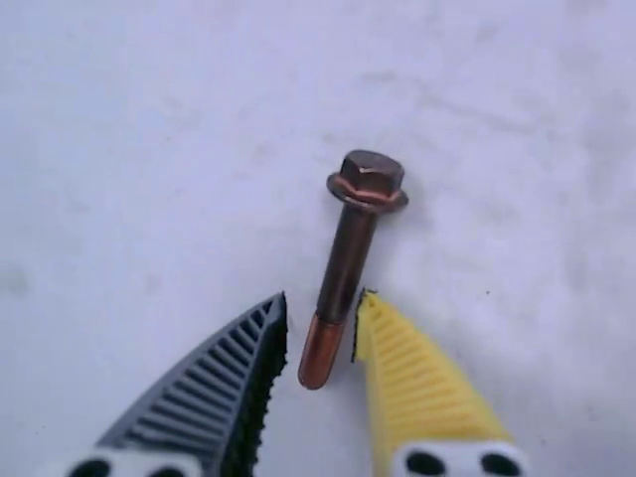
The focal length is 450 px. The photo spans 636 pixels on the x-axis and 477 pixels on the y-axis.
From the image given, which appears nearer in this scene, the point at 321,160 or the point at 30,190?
the point at 321,160

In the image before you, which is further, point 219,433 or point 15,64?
point 15,64

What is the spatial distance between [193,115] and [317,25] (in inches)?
1.64

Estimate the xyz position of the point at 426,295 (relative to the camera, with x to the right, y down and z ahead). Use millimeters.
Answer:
(29, 15, 122)

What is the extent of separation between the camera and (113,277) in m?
0.150

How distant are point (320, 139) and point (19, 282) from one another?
12.6 cm

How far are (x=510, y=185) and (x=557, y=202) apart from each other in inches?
0.45

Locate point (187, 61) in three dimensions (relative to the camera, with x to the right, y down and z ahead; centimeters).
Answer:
(-3.5, -4.8, 12.0)

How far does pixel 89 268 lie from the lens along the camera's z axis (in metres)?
0.152

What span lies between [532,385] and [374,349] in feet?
0.167

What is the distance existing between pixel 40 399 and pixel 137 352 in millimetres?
60

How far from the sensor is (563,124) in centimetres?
10.1

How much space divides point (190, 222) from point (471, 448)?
0.318 feet

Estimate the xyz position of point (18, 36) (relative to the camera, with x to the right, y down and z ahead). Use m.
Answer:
(-0.089, -0.060, 0.132)

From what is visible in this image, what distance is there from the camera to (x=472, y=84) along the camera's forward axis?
0.340 feet

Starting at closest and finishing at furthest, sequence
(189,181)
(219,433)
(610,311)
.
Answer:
(219,433)
(610,311)
(189,181)

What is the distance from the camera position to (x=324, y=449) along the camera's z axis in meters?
0.149

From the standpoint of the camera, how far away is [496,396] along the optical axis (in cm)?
12.6

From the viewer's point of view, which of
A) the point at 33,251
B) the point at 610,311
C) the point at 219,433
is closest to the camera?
the point at 219,433

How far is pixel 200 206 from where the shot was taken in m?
0.133

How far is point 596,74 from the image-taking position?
9.6 cm

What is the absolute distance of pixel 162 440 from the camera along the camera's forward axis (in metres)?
0.080

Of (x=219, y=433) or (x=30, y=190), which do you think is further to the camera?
(x=30, y=190)
